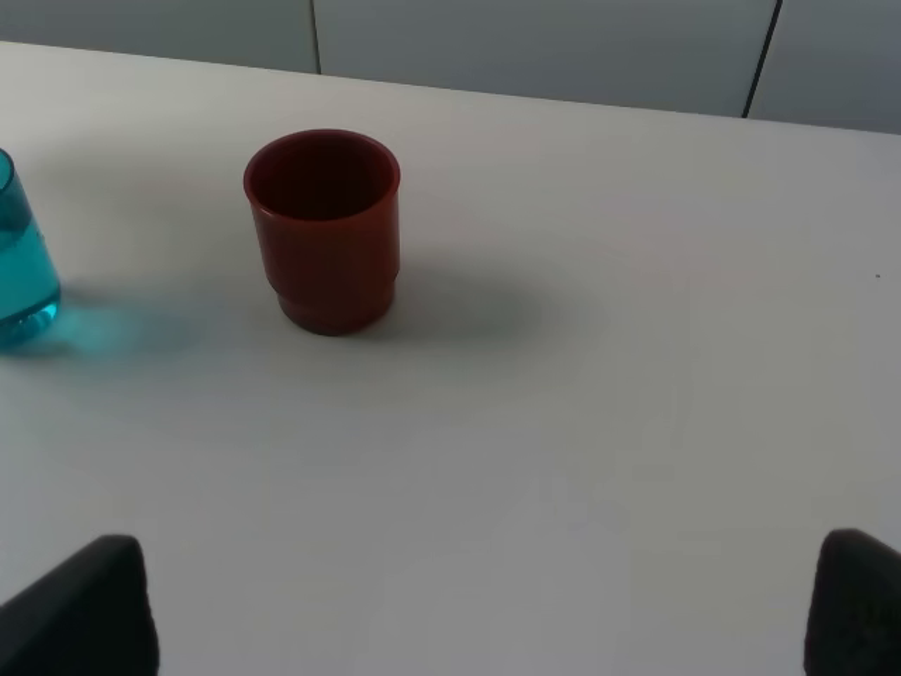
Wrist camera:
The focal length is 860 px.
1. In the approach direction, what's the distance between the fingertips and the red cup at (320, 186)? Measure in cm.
The remaining forward travel before the fingers are even with the red cup at (320, 186) is 35.2 cm.
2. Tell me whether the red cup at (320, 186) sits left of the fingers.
Yes.
